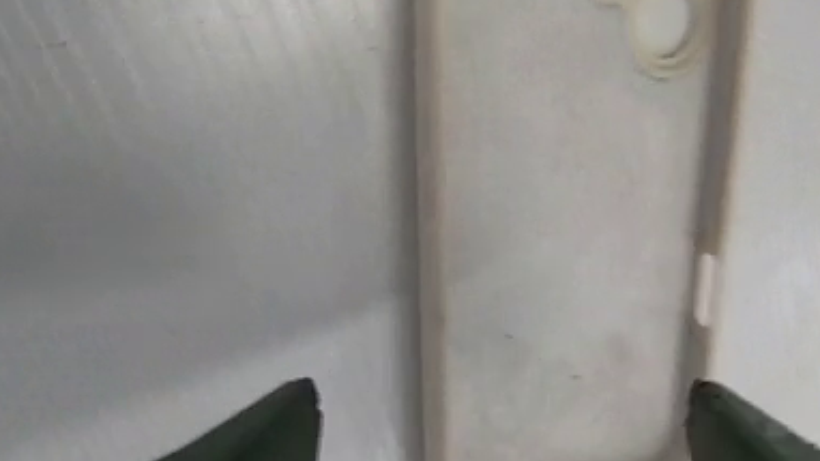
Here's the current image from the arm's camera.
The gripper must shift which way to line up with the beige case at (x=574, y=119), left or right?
Right.

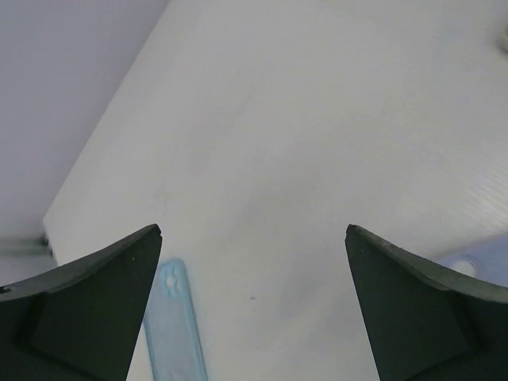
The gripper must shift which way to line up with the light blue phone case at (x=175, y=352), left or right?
Left.

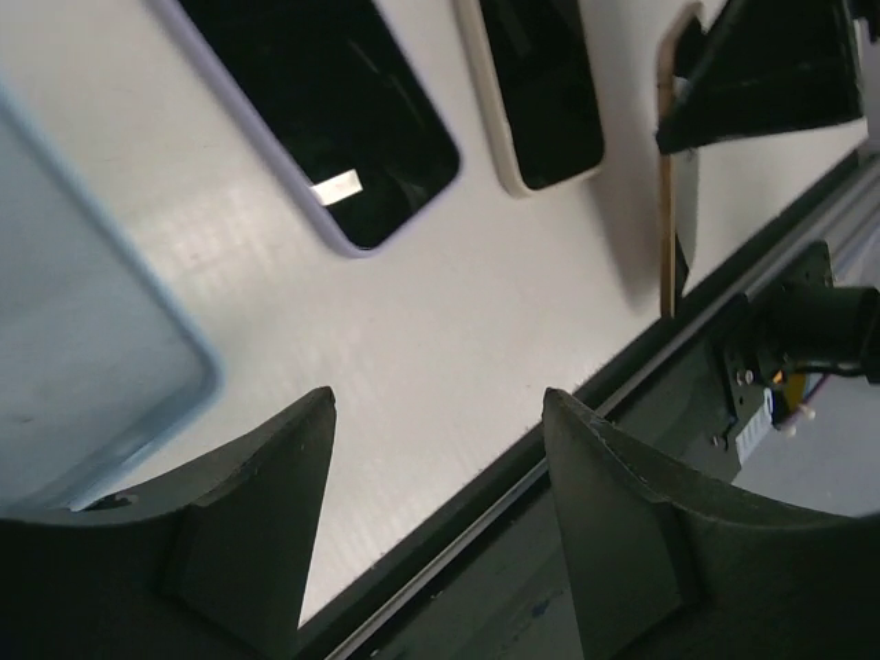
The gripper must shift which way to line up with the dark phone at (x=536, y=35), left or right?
Right.

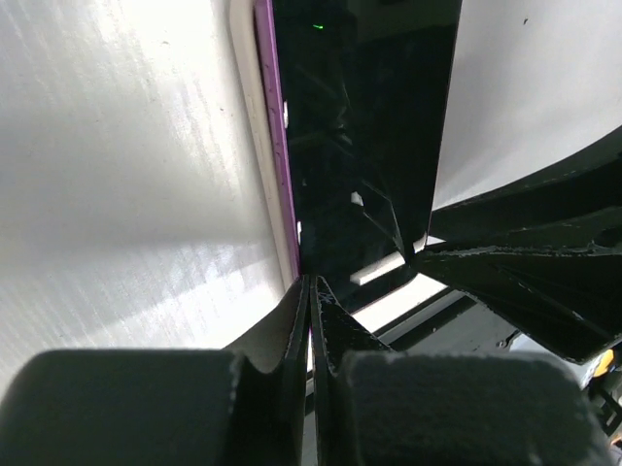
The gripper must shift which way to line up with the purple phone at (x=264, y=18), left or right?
Left.

